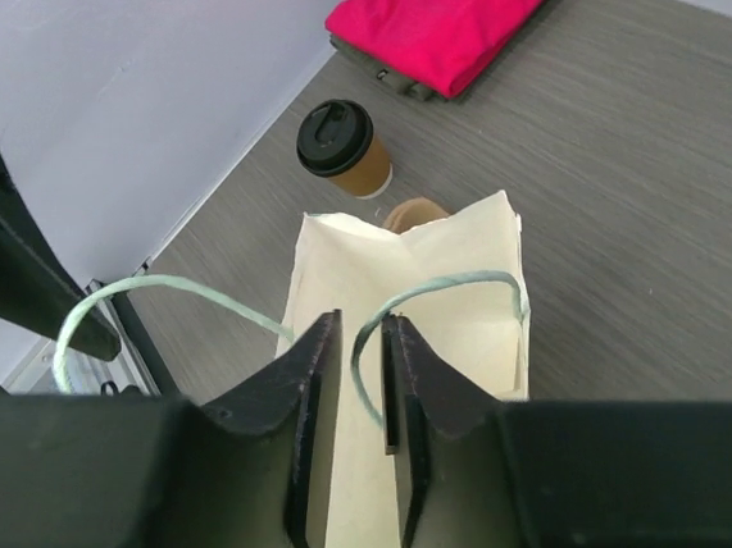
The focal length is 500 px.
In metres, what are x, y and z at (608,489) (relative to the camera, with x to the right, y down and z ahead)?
(0.015, 0.013, 0.031)

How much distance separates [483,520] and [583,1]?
0.65 meters

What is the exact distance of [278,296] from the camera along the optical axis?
0.61m

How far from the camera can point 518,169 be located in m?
0.52

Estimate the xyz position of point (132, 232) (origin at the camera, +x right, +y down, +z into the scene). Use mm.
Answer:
(-356, -64, 766)

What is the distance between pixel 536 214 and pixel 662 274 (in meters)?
0.13

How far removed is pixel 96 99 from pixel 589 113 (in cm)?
57.5

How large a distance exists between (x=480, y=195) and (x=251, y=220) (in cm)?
30.8

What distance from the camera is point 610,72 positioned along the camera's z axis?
51.1cm

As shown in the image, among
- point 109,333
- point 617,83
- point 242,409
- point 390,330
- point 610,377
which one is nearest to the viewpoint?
point 242,409

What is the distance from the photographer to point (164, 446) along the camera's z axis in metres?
0.03

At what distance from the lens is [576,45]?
538mm

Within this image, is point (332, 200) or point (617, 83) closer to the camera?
point (617, 83)

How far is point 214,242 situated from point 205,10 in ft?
0.97

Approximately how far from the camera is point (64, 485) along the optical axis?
0.03 m

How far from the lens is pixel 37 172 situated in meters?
0.63

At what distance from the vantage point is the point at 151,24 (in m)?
0.60

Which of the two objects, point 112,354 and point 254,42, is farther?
point 254,42

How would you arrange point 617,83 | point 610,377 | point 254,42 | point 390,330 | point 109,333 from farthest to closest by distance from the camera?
point 254,42 > point 617,83 > point 610,377 > point 109,333 > point 390,330

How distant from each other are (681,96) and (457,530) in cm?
55.2

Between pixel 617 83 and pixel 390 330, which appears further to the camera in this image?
pixel 617 83

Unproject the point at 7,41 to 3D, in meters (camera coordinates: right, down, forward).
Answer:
(-0.382, -0.247, 0.528)

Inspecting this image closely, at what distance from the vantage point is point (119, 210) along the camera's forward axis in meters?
0.73
